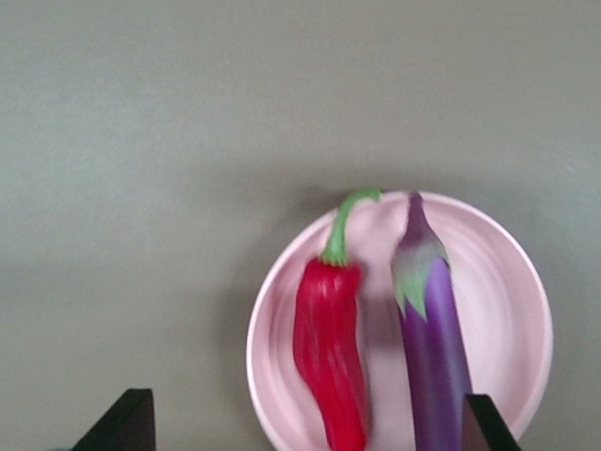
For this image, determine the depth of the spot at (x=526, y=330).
13.4 in
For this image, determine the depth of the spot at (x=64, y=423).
13.3 in
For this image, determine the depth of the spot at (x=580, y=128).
13.8 in
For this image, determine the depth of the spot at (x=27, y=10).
12.4 in
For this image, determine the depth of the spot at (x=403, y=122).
13.3 in
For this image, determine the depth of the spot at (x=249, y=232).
13.3 in
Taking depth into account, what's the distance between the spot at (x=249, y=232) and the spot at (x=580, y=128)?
9.4 in
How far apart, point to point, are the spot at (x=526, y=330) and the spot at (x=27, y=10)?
14.5 in
